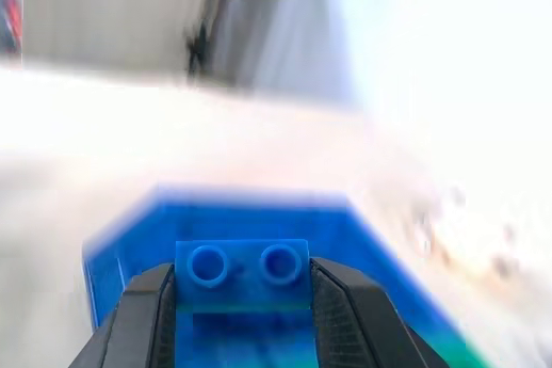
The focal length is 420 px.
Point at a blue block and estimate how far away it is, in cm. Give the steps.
Location: (241, 266)
Edges: (242, 239), (244, 311)
Span in pixels = sqrt((244 - 242)**2 + (311 - 239)**2) = 72 px
True span ~ 1.7 cm
Distance = focal length * true span / span in pixels = 420 * 1.7 / 72 = 9.9 cm
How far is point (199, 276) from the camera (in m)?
0.099
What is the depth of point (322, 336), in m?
0.089
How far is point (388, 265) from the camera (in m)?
0.276
